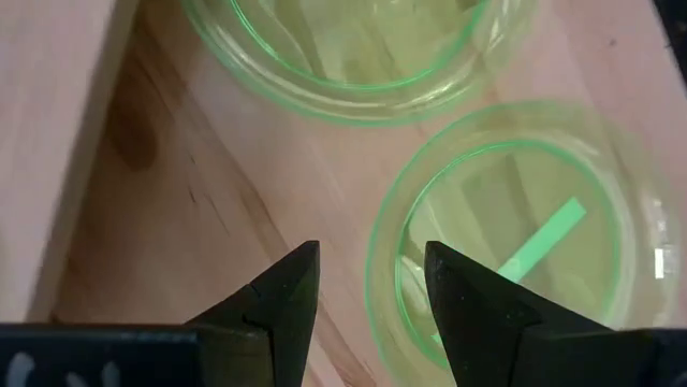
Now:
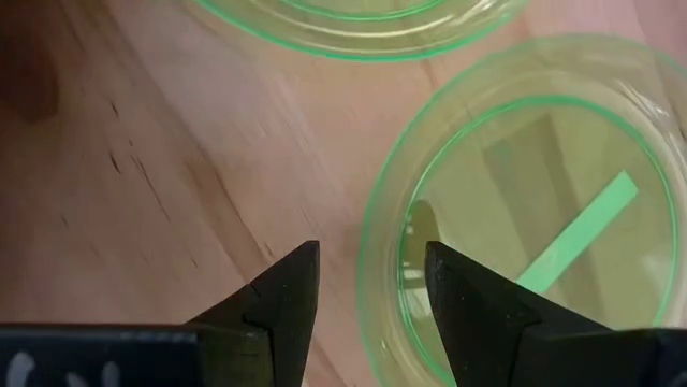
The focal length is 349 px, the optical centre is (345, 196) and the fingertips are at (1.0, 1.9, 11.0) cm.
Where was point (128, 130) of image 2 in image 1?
[201, 175]
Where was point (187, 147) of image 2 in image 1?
[243, 187]
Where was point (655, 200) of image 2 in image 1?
[599, 218]
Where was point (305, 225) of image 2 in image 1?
[327, 241]
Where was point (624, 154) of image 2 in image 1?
[573, 183]
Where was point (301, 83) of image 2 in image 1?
[325, 142]
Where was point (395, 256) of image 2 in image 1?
[395, 260]
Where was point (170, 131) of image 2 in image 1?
[231, 175]
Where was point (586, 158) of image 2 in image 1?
[542, 187]
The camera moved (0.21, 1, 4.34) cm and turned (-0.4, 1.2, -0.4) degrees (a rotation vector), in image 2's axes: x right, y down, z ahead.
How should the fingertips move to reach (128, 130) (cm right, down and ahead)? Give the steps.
Same point in image 1: (201, 175)
Lens distortion: small
With the camera's turn undone = (201, 175) rotated by (0.4, -1.2, 0.4) degrees = (192, 171)
Shift in x = 192 - 128 = 64 px
Pixels from centre = 192 - 345 = -153 px
Depth = (focal length · move right - pixels from centre · move ahead) / shift = (349 · 0.21 - (-153) · 4.34) / 64 = (73.29 - (-664.02)) / 64 = 737.31 / 64 = 11.5 cm
Right of the camera ≈ -7.3 cm
Down from the camera ≈ -2.2 cm
From the fingertips = (right, down, depth) - fingertips = (-7.3, -2.2, 11.5) - (1.0, 1.9, 11.0) = (-8.3, -4.1, 0.5) cm
Between the fingers? no
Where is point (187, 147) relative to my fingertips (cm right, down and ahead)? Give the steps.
Same point in image 1: (243, 187)
Lens distortion: small
With the camera's turn undone = (243, 187) rotated by (0.4, -1.2, 0.4) degrees = (235, 184)
Shift in x = 235 - 187 = 48 px
Pixels from centre = 235 - 345 = -110 px
Depth = (focal length · move right - pixels from centre · move ahead) / shift = (349 · 0.21 - (-110) · 4.34) / 48 = (73.29 - (-477.4)) / 48 = 550.69 / 48 = 11.5 cm
Right of the camera = (x - centre x) · depth / focal length = (187 - 345) · 11.5 / 349 = -5.2 cm
Down from the camera = (y - centre y) · depth / focal length = (147 - 196) · 11.5 / 349 = -1.6 cm
From the fingertips = (right, down, depth) - fingertips = (-5.2, -1.6, 11.5) - (1.0, 1.9, 11.0) = (-6.2, -3.5, 0.5) cm
Between the fingers? no
